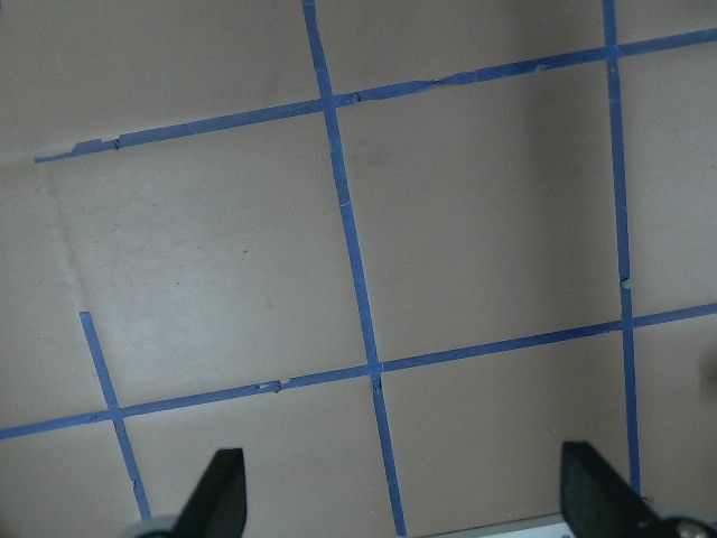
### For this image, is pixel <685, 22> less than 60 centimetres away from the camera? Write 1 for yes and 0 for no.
1

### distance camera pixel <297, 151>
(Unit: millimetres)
Approximately 440 millimetres.

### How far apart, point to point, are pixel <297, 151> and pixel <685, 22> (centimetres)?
Estimated: 33.7 centimetres.

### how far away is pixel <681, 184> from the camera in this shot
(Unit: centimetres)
It's about 45.6 centimetres away.

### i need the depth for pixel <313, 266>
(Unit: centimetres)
Close to 46.4 centimetres.

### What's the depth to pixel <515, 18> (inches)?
16.6 inches from the camera.

